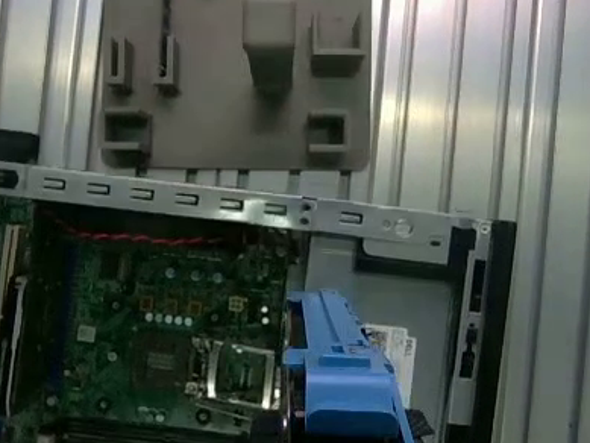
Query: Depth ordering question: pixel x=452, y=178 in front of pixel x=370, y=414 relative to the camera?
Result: no
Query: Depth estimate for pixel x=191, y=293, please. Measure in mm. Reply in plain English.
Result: The estimated depth of pixel x=191, y=293 from the camera is 452 millimetres.
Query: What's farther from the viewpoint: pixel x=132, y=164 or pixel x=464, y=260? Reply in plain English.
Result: Looking at pixel x=132, y=164 and pixel x=464, y=260, the one further back is pixel x=132, y=164.
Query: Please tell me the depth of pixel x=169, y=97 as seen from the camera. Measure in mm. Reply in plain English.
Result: The distance from the camera to pixel x=169, y=97 comes out to 461 millimetres.
